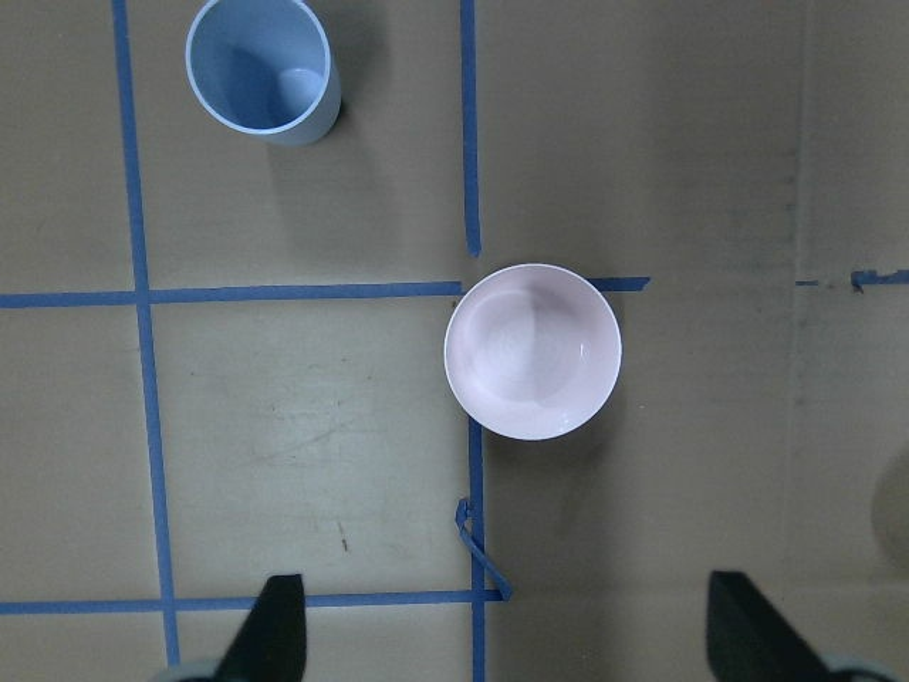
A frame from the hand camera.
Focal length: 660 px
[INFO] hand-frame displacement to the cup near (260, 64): 144 mm left; 213 mm up; 300 mm forward
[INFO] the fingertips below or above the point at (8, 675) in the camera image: above
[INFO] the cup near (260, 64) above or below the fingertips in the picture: above
